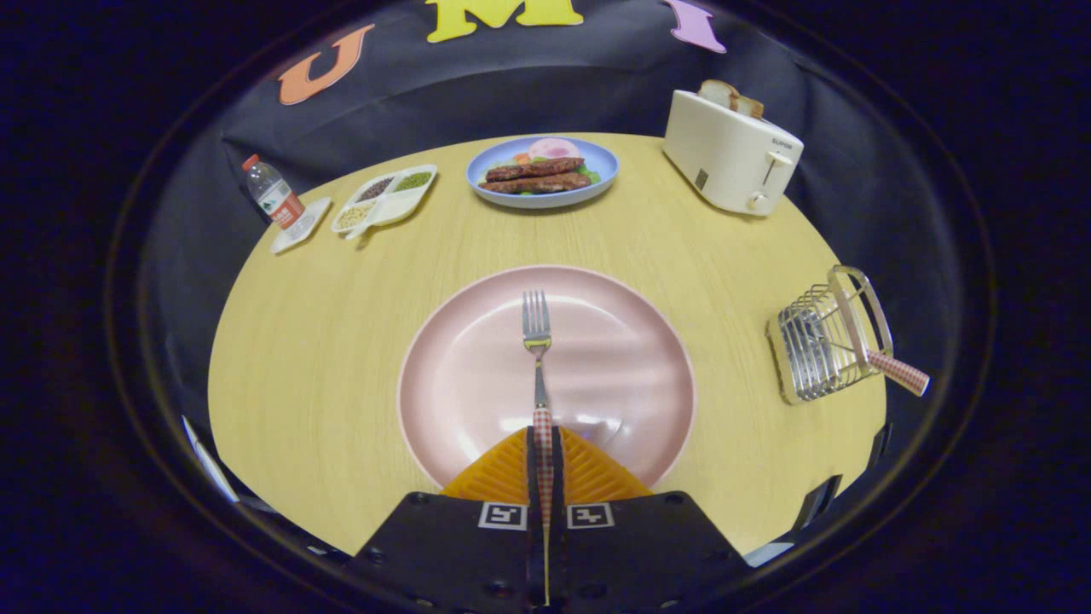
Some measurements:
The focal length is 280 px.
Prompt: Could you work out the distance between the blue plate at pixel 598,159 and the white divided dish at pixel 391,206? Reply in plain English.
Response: approx 303 mm

